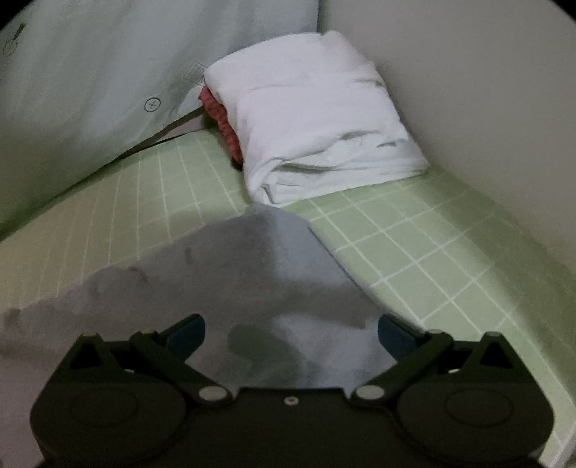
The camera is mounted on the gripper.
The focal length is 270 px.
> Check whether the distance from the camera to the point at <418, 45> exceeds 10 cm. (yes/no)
Yes
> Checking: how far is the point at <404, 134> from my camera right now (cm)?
Roughly 27.9 cm from the viewpoint.
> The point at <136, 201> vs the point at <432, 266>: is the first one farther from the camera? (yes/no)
Yes
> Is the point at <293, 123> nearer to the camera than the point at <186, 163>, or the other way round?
That's the point at <293, 123>.
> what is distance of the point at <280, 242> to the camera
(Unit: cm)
Its depth is about 23.6 cm.
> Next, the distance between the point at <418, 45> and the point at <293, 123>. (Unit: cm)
roughly 23.8 cm
